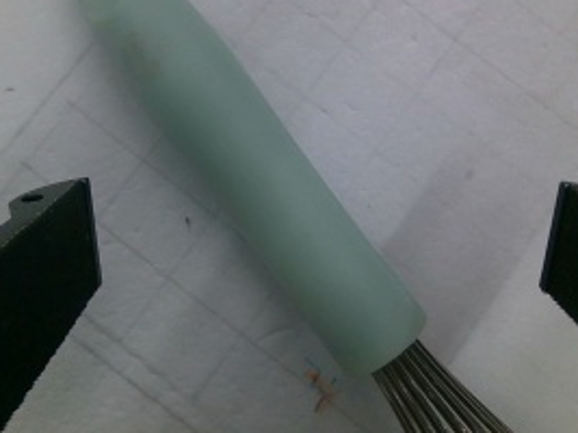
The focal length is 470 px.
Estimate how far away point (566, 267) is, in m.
0.08
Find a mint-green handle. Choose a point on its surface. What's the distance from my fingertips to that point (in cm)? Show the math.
Where the fingertips would meet: pixel (312, 204), depth ≈ 11.4 cm
Mint-green handle: pixel (200, 98), depth ≈ 10.5 cm
Ahead = object depth - fingertip depth = 10.5 - 11.4 = -0.9 cm
Right of the fingertips ≈ -2.6 cm
Down from the fingertips ≈ -2.4 cm
Distance = √(ahead² + right² + down²) = √((-0.9)² + (-2.6)² + (-2.4)²) = 3.7 cm
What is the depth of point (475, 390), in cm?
12.0
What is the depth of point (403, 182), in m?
0.12
